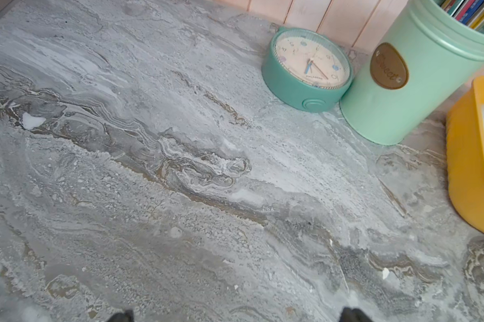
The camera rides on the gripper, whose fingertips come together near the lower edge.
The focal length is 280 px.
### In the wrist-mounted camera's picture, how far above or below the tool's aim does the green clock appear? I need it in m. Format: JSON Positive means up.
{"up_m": 0.025}

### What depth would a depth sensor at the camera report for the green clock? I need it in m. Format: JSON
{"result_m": 0.364}

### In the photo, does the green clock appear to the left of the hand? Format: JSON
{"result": false}

